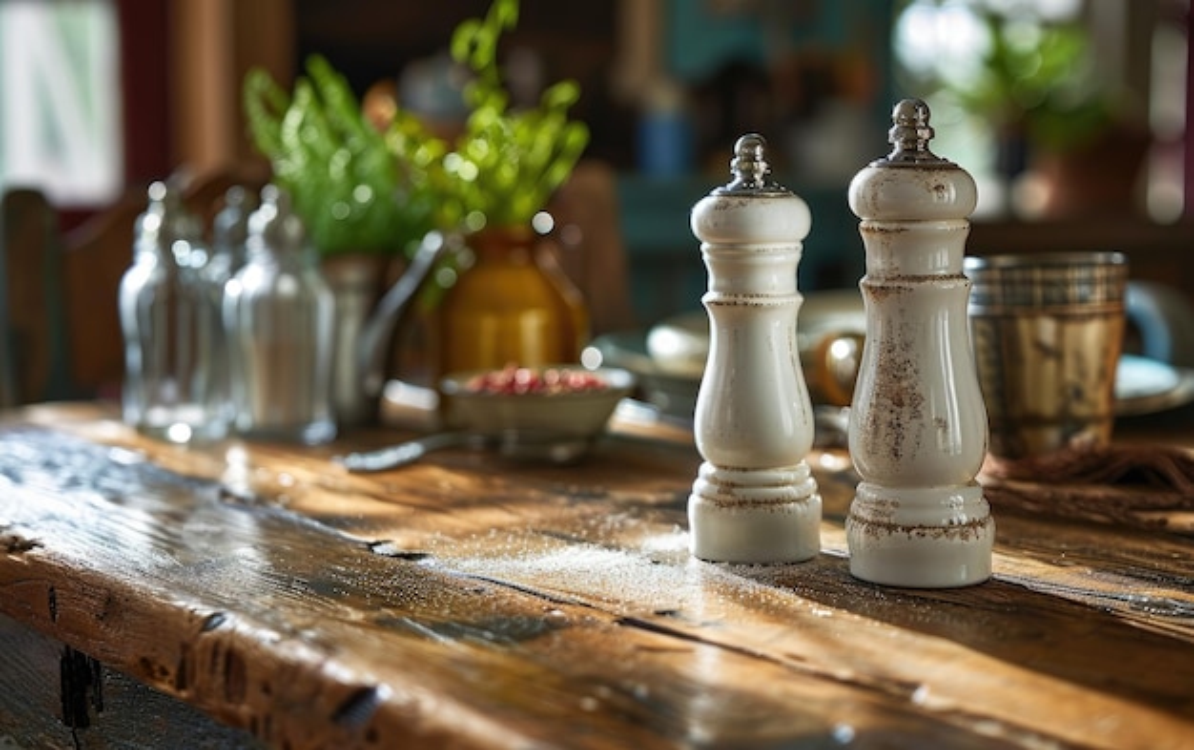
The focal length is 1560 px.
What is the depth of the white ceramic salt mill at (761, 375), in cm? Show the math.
Edges: (756, 133), (753, 565)
Physical size ≈ 23.8 cm
Size in pixels = √((756 - 753)² + (565 - 133)²) = 432 px
Depth = focal length × physical size / size in pixels = 1560 × 23.8 / 432 = 85.9 cm
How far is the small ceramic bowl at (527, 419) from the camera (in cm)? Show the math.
Edges: (442, 385), (632, 389)
Physical size ≈ 15.5 cm
Size in pixels = √((632 - 442)² + (389 - 385)²) = 190 px
Depth = focal length × physical size / size in pixels = 1560 × 15.5 / 190 = 127.3 cm
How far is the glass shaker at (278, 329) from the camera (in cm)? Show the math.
Edges: (277, 186), (280, 437)
Physical size ≈ 22.6 cm
Size in pixels = √((280 - 277)² + (437 - 186)²) = 251 px
Depth = focal length × physical size / size in pixels = 1560 × 22.6 / 251 = 140.5 cm
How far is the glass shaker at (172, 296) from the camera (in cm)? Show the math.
Edges: (164, 182), (175, 442)
Physical size ≈ 23.7 cm
Size in pixels = √((175 - 164)² + (442 - 182)²) = 260 px
Depth = focal length × physical size / size in pixels = 1560 × 23.7 / 260 = 142.2 cm
